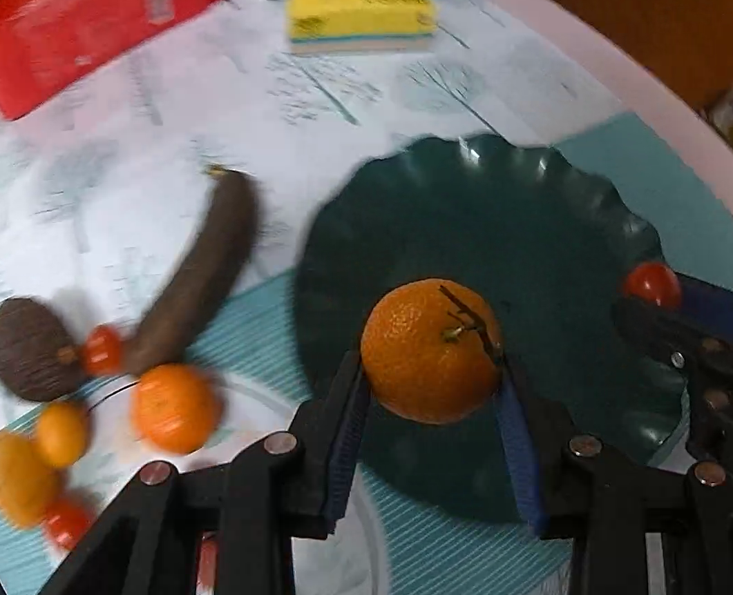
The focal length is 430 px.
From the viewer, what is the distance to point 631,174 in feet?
0.967

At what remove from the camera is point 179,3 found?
1.140 ft

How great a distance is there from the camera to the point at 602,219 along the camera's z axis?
25.1 centimetres

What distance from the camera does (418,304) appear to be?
0.340 feet

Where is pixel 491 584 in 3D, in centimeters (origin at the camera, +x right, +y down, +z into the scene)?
(5.7, 14.9, 17.5)

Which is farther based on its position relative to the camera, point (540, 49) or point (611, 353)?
point (540, 49)

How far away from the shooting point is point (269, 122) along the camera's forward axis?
0.303m

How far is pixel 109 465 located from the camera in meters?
0.195

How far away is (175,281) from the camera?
21.0 cm

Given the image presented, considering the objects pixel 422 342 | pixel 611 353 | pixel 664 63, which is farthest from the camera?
pixel 664 63

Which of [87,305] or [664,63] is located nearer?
[87,305]

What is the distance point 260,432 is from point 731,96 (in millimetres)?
1786

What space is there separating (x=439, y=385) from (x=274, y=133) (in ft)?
0.853

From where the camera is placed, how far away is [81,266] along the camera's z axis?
24.5cm

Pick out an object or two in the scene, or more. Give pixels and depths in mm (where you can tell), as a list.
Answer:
- yellow tissue pack [358,14]: 308 mm
- green plate [498,219]: 261 mm
- red package [83,23]
- blackened banana [199,274]: 211 mm
- avocado [30,358]
- round table [549,26]: 397 mm

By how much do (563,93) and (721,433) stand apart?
368mm

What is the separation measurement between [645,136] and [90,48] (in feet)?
1.866

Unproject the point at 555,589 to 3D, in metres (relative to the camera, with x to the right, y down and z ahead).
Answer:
(0.092, 0.160, 0.171)
